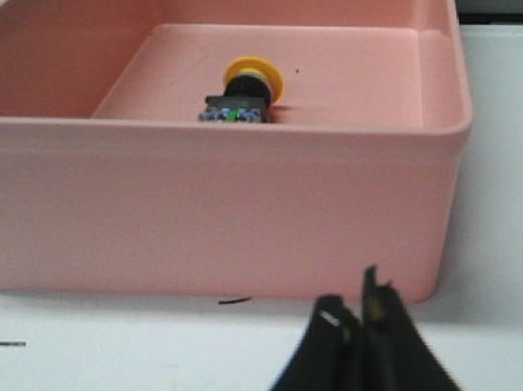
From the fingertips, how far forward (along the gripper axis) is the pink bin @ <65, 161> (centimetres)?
Roughly 15.5 centimetres.
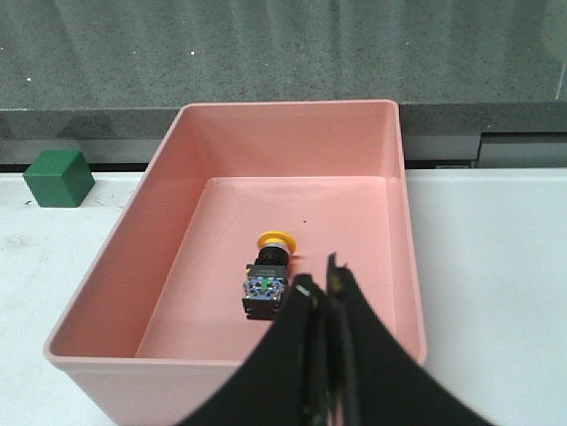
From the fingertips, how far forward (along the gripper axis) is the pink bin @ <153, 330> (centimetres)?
Roughly 25.6 centimetres.
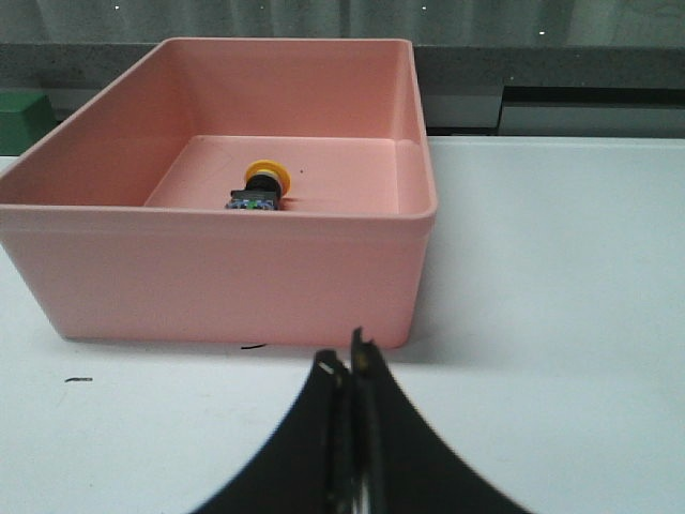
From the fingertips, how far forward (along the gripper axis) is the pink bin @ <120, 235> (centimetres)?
Roughly 15.5 centimetres.
